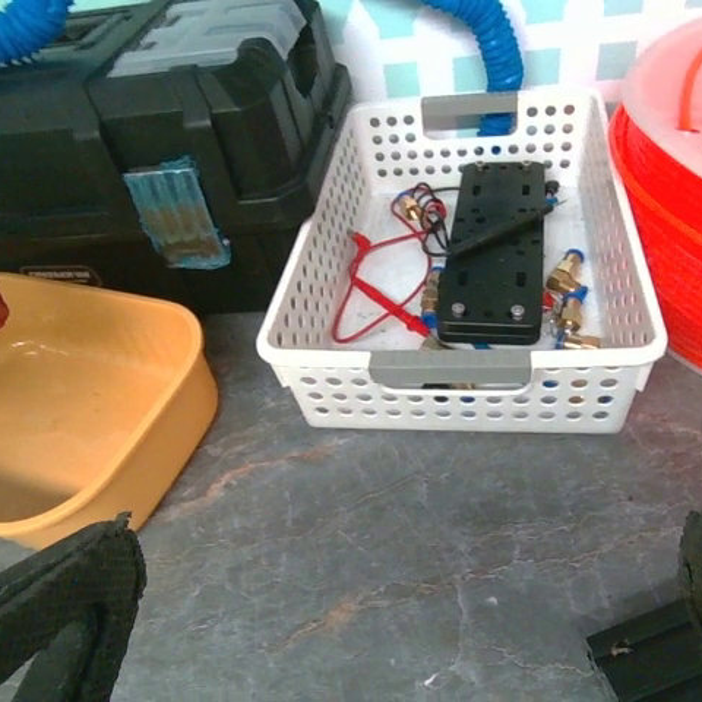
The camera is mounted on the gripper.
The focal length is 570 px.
<question>Judging by the image, how wide do you think the white basket is, in inches?</question>
<answer>Around 7.9 in, I'd say.</answer>
<question>camera to the white basket distance pls
I need it in inches.</question>
<answer>Estimated at 12.4 in.</answer>
<question>Please tell me the depth of the yellow tray as seen from the camera. I need it in inches.</question>
<answer>Maybe 15.6 in.</answer>
